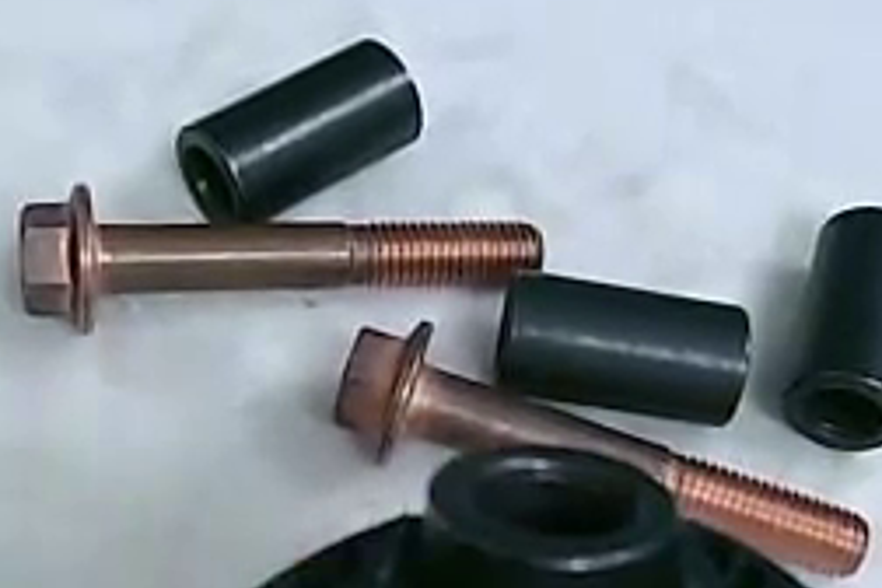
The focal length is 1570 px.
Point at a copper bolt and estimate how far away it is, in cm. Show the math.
Pixel: (75, 257)
Edge pixels: (19, 259), (540, 259)
Span in pixels = 540 - 19 = 521 px
Real span: about 7.1 cm
Depth = focal length * real span / span in pixels = 1570 * 7.1 / 521 = 21.4 cm
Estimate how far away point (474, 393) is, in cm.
20.7
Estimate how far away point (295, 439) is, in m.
0.211
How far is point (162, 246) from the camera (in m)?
0.212
